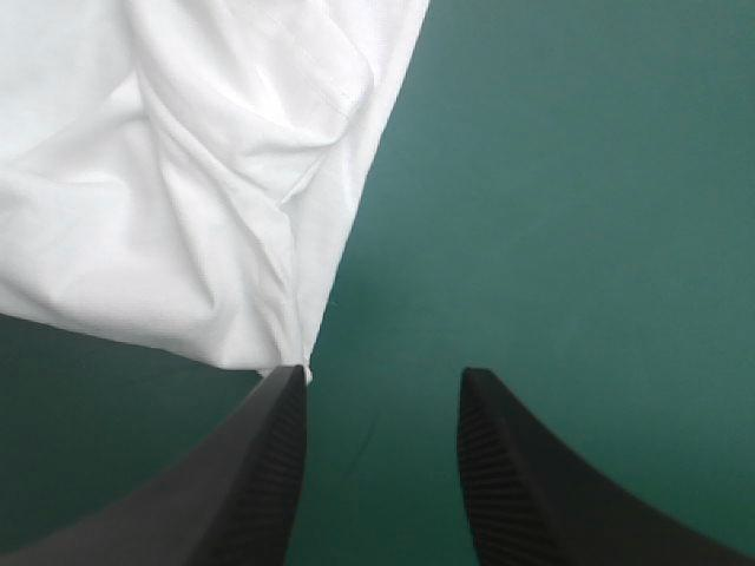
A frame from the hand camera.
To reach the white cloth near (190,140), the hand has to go left.
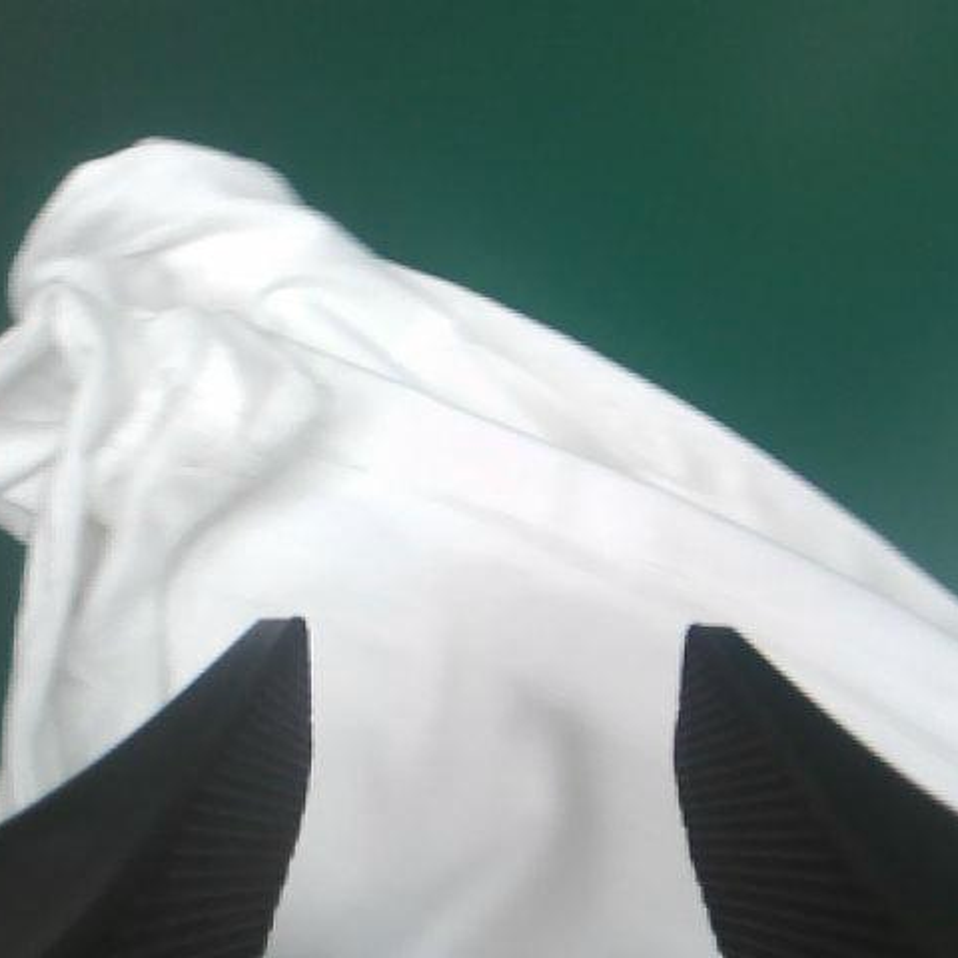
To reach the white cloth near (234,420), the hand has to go left.
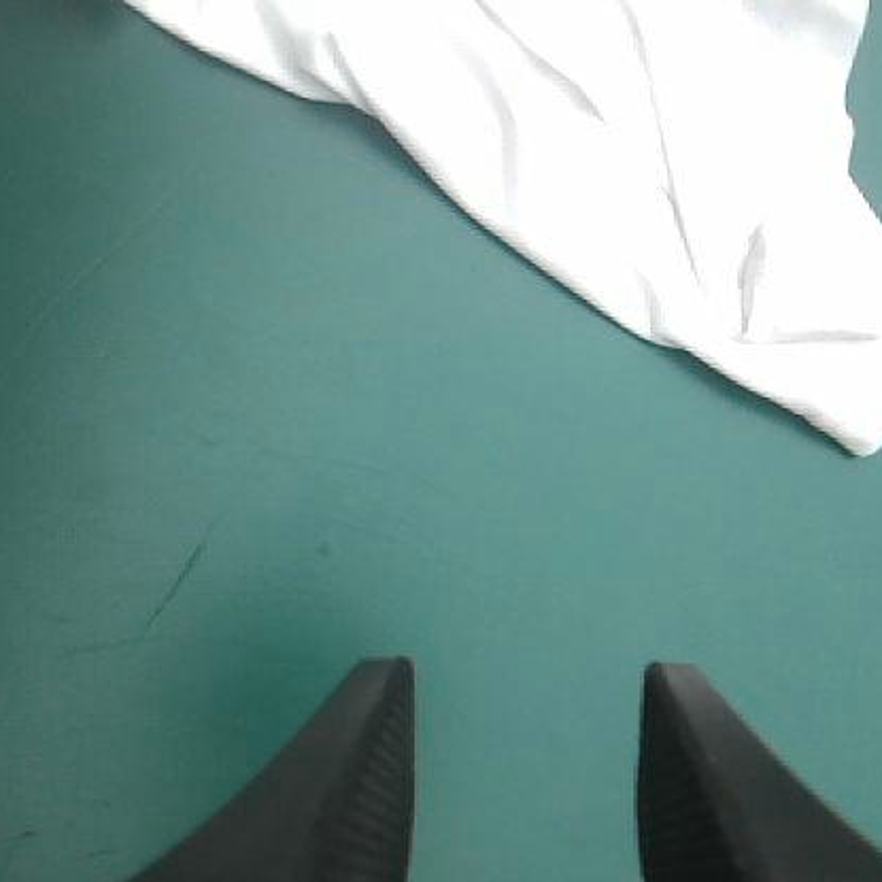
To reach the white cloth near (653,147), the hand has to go right.
